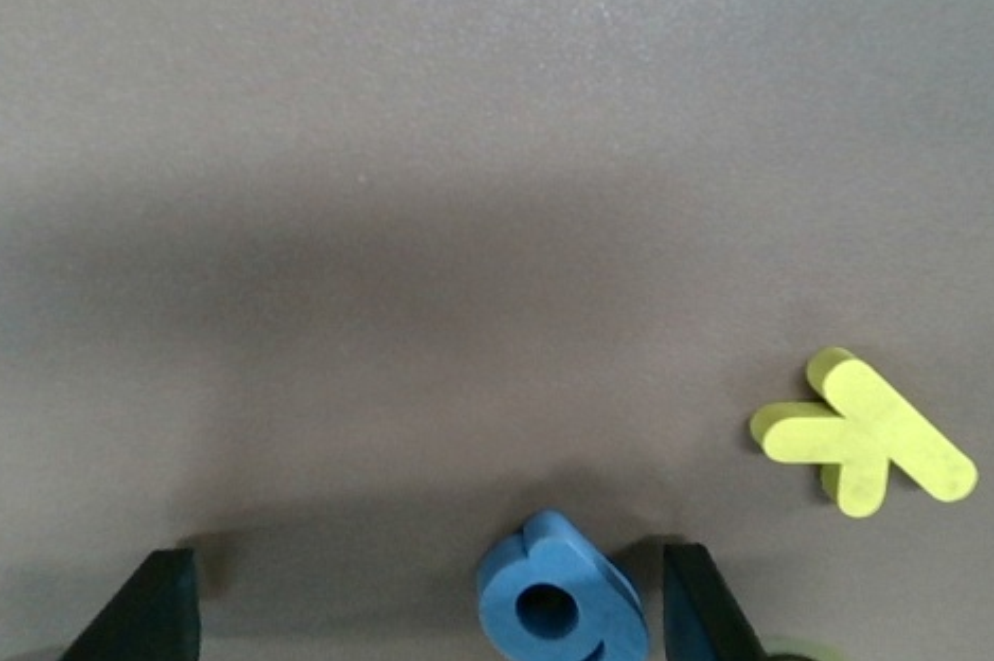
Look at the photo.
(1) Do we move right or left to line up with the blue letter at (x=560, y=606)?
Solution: Right.
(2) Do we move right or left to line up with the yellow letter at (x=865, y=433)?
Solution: Right.
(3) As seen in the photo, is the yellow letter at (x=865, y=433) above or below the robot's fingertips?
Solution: Above.
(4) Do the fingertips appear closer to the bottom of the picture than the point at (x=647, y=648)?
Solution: No.
